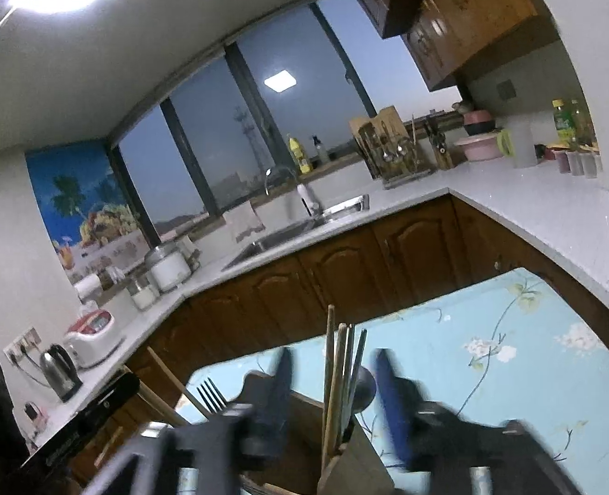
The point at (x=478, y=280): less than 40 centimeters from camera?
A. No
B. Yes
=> A
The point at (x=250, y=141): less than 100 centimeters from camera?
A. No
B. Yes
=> A
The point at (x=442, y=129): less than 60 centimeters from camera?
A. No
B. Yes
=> A
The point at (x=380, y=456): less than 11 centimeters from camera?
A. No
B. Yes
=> A
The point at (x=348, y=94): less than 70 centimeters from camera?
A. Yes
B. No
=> B
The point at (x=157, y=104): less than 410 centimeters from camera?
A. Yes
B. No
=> A
